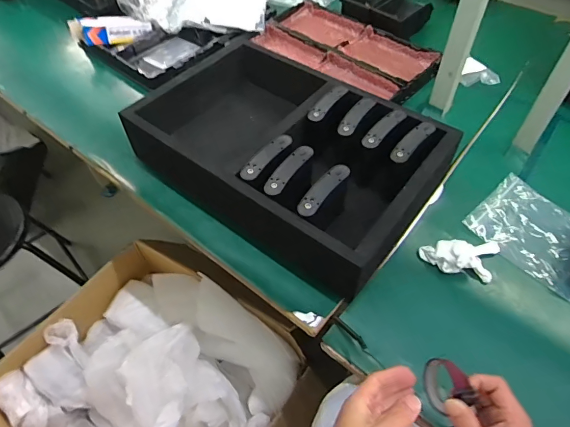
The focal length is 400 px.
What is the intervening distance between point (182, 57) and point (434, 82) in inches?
26.85

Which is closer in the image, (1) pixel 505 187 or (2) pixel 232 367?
(1) pixel 505 187

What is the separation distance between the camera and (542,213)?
0.743 meters

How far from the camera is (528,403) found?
0.593m

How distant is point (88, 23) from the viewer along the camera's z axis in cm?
113.3

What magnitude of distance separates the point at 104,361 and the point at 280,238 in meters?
0.627

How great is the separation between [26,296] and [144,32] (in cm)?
105.9

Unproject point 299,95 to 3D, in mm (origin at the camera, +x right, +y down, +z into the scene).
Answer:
(34, -285, 959)

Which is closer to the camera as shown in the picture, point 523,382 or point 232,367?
point 523,382

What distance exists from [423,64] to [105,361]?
3.713ft

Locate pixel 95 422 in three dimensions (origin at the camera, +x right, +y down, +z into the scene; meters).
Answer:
(-0.494, 0.545, 1.037)

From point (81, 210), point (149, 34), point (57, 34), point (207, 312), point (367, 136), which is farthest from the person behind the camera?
point (81, 210)

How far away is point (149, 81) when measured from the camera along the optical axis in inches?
39.86

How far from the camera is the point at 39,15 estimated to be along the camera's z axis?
1393 mm

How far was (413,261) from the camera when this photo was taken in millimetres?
703

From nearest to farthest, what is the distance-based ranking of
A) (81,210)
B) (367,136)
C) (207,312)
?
(367,136) → (207,312) → (81,210)

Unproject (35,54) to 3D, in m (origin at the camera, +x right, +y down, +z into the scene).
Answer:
(-0.883, -0.565, 1.409)

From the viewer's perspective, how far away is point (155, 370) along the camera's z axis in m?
0.966

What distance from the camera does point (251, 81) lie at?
3.367 feet

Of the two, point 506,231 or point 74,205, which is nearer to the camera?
point 506,231

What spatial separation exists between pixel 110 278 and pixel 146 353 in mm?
296

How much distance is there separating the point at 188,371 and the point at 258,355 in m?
0.173

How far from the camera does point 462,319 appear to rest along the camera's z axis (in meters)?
0.668
